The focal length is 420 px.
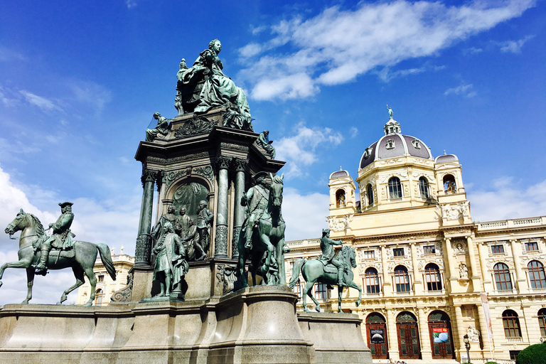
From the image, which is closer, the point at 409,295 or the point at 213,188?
the point at 213,188

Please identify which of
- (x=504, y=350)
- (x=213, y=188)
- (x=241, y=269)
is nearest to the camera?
(x=241, y=269)

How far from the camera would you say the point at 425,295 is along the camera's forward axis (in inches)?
2122

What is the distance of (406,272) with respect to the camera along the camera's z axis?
2226 inches

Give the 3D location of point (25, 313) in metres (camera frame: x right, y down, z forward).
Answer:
(-6.31, 3.34, 10.71)

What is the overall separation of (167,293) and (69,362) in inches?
112

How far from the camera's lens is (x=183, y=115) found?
48.9ft

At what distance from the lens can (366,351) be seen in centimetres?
1203

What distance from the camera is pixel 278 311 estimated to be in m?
9.02

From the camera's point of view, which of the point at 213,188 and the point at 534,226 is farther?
the point at 534,226

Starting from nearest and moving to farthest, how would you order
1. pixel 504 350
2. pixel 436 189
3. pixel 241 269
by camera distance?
pixel 241 269 → pixel 504 350 → pixel 436 189

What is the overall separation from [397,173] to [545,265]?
80.3 feet

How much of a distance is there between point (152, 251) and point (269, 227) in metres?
3.81

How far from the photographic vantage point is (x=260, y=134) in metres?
14.7

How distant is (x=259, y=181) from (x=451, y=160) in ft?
203

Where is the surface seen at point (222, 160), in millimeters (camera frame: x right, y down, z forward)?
(-1549, -661, 12812)

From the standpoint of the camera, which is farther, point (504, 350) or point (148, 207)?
point (504, 350)

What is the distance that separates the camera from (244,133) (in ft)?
43.1

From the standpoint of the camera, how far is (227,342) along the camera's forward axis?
9.09 metres

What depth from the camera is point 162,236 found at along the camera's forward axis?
37.8ft

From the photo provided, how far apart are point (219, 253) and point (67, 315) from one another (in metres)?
4.22

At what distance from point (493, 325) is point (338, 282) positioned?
1787 inches

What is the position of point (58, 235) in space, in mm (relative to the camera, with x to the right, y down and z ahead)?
(-6179, 1547, 12125)
